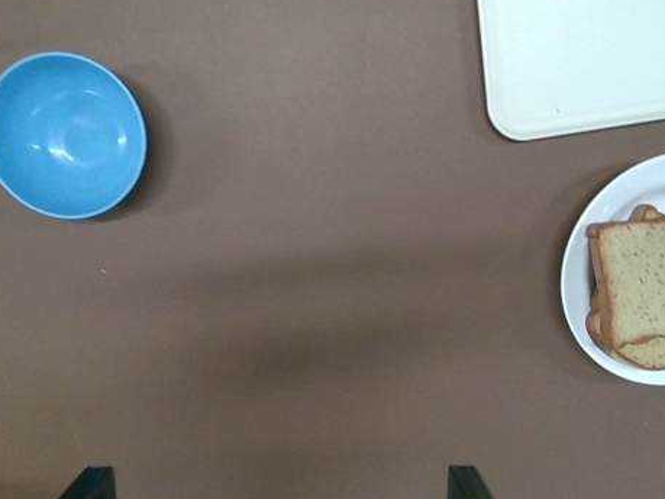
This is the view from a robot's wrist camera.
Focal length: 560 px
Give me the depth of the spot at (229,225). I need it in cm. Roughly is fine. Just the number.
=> 53
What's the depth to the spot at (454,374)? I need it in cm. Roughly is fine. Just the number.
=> 56
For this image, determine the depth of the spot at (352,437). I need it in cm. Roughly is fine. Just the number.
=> 57
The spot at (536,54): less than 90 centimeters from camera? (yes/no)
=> Yes.
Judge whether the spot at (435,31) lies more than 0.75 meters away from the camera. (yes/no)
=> No.
